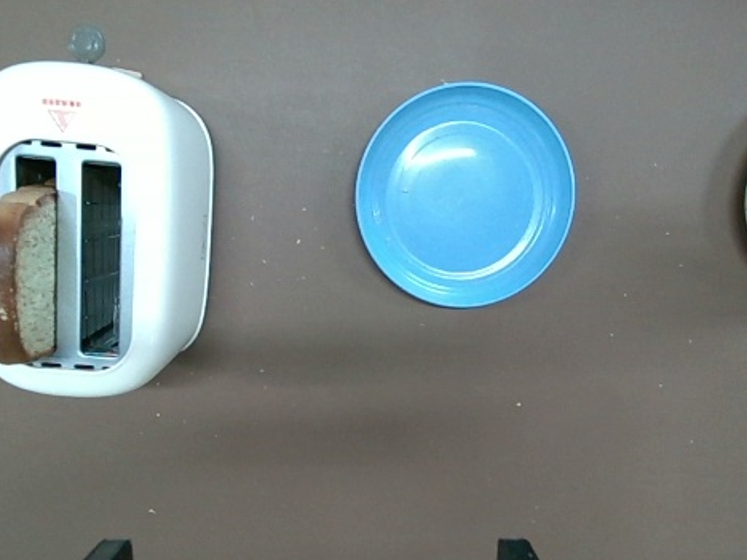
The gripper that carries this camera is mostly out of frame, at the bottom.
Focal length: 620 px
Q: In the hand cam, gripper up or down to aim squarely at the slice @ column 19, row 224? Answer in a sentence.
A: To aim directly at the slice @ column 19, row 224, the end effector must shift, in its own camera frame, up.
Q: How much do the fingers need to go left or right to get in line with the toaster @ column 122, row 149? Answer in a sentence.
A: The arm's lateral step to align the jaws with the toaster is 0.141 m to the left.
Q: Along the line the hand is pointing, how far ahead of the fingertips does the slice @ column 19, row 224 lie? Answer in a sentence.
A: The approach-axis offset between the TCP and the slice @ column 19, row 224 is 0.192 m.
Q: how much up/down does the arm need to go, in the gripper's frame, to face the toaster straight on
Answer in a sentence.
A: In the tool frame, the up-or-down offset from the tool line to the toaster is 0.151 m up.
